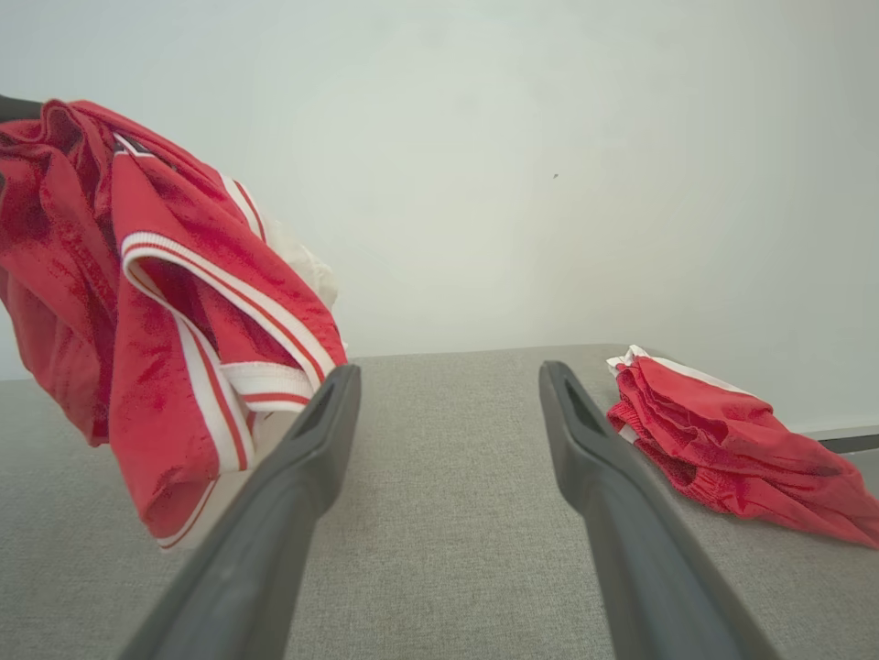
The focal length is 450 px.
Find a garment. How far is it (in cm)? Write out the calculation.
Pixel: (155, 302)
Endpoints: (34, 376), (255, 209)
Span in pixels = √((255 - 34)² + (376 - 209)²) = 277 px
Physical span ≈ 13.0 cm
Distance = focal length · physical span / span in pixels = 450 · 13.0 / 277 = 21.1 cm
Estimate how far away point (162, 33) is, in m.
0.530
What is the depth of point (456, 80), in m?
0.579
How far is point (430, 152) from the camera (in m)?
0.610
